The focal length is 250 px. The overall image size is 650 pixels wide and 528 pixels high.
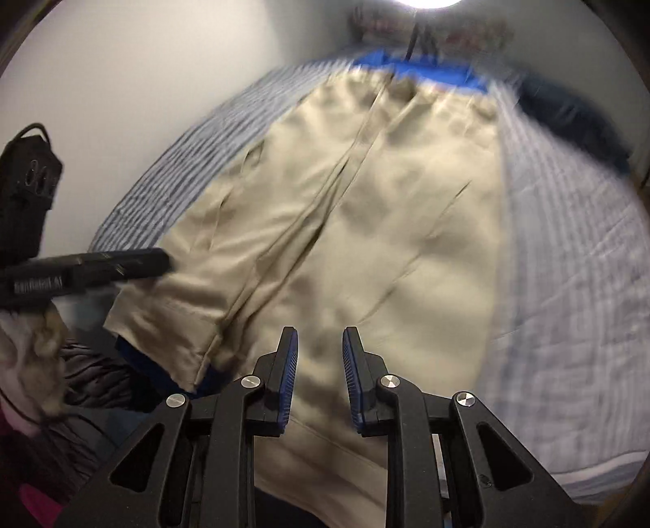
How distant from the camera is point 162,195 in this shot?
33.3cm

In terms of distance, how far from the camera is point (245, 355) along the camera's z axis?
0.165 meters

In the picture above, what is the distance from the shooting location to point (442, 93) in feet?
0.964

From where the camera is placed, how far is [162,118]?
402 mm

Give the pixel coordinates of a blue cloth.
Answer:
(427, 71)

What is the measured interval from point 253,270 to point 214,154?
0.276 meters

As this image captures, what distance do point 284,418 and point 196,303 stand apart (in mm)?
142

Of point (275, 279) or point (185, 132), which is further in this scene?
point (185, 132)

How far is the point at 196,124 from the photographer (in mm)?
472

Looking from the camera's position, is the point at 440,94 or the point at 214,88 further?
the point at 214,88

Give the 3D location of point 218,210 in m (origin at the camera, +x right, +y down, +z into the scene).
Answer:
(-0.101, -0.056, 0.235)

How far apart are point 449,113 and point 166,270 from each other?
0.384m

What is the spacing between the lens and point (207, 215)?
0.760 ft

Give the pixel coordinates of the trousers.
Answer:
[386, 223]

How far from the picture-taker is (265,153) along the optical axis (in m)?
0.275

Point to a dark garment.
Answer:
(569,118)

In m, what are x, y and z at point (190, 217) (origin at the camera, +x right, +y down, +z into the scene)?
(-0.131, -0.049, 0.230)

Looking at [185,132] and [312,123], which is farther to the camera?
[185,132]

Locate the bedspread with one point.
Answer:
[569, 284]

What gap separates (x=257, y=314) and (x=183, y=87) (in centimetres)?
57.5

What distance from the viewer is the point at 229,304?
0.582 feet
